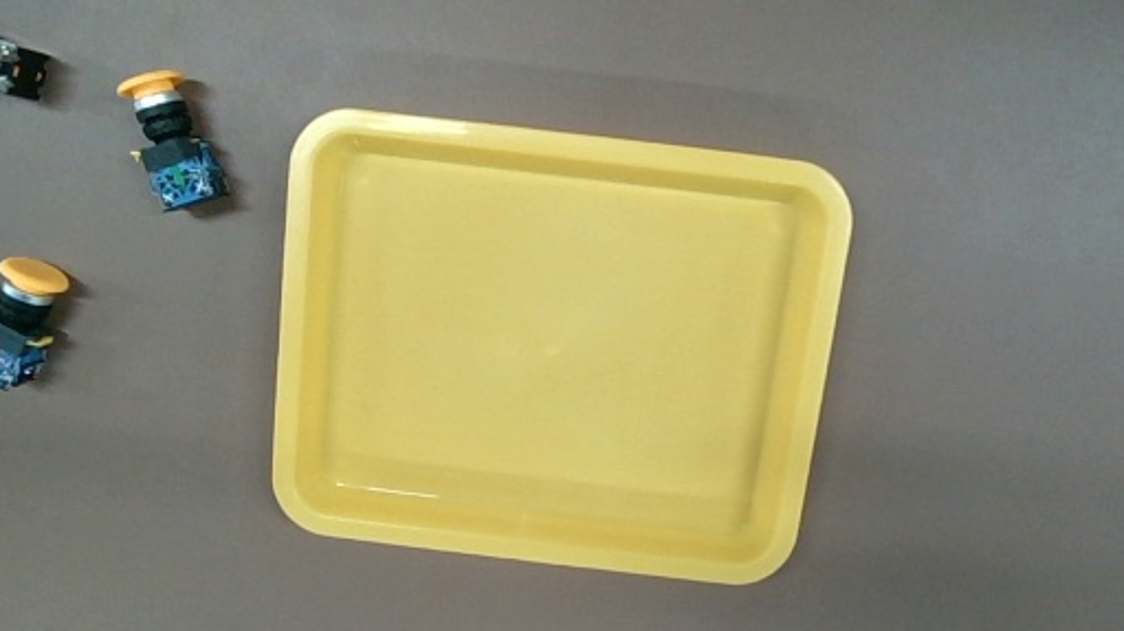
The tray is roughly 13.1 inches across.
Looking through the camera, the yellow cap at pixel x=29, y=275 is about 20.5 inches away.
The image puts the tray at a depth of 21.6 inches.
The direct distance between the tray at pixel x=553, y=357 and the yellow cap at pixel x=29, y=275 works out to 12.9 inches.
